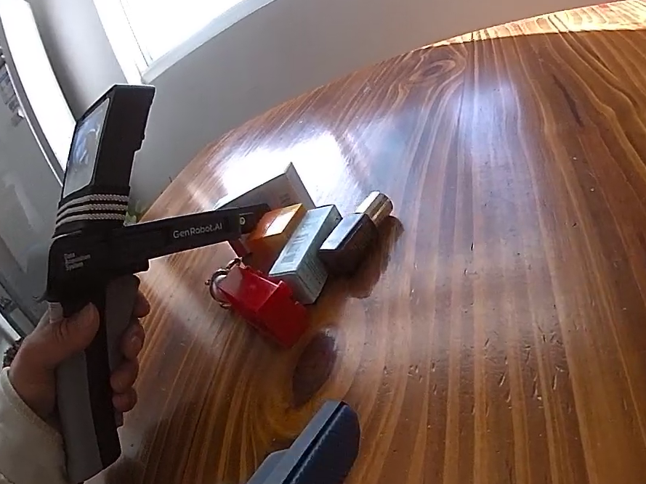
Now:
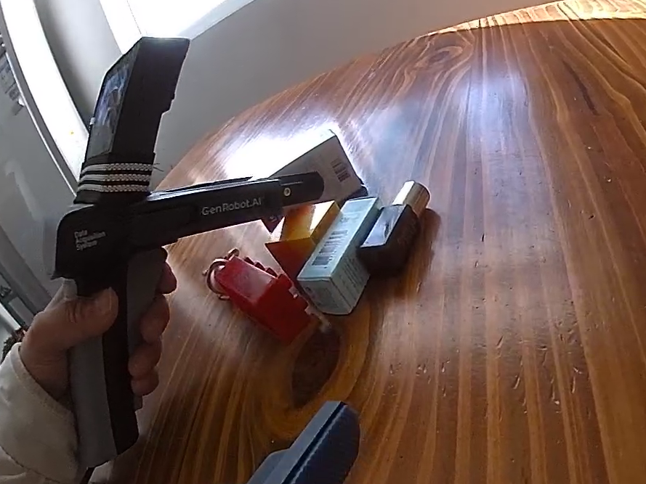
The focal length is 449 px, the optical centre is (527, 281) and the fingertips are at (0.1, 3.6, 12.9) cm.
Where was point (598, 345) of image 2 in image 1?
[578, 346]
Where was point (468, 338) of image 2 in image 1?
[458, 340]
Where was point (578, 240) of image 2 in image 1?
[561, 248]
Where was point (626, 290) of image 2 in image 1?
[606, 294]
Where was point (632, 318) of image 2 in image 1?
[611, 320]
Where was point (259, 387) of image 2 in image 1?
[261, 388]
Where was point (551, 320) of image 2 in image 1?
[535, 323]
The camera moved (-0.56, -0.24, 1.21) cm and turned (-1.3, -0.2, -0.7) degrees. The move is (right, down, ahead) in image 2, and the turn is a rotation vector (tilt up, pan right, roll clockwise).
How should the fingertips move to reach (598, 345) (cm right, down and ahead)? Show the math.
Same point in image 1: (578, 346)
Lens distortion: small
Corrected for the turn = (578, 346) rotated by (1.3, 0.2, 0.7) degrees = (579, 336)
Shift in x = 579 − 598 = -19 px
Pixels from centre = 579 − 527 = 52 px
Depth = (focal length × move right − pixels from centre × move ahead) ÷ shift = (449 × (-0.56) − 52 × 1.21) ÷ (-19) = (-251.44 − 62.92) ÷ (-19) = -314.36 ÷ (-19) = 16.5 cm
Right of the camera = (x − centre x) × depth ÷ focal length = (598 − 527) × 16.5 ÷ 449 = 2.6 cm
Down from the camera = (y − centre y) × depth ÷ focal length = (345 − 281) × 16.5 ÷ 449 = 2.4 cm
Offset = (right, down, depth) − fingertips = (2.6, 2.4, 16.5) − (0.1, 3.6, 12.9) = (2.5, -1.2, 3.6) cm
Between the fingers? no
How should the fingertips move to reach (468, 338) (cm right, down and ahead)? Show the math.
Same point in image 1: (458, 340)
Lens distortion: too large to triangulate
Estimated depth ≈ 18.5 cm
Right of the camera = (x − centre x) × depth ÷ focal length = (468 − 527) × 18.5 ÷ 449 = -2.4 cm
Down from the camera = (y − centre y) × depth ÷ focal length = (338 − 281) × 18.5 ÷ 449 = 2.3 cm
Offset = (right, down, depth) − fingertips = (-2.4, 2.3, 18.5) − (0.1, 3.6, 12.9) = (-2.5, -1.3, 5.6) cm
Between the fingers? no
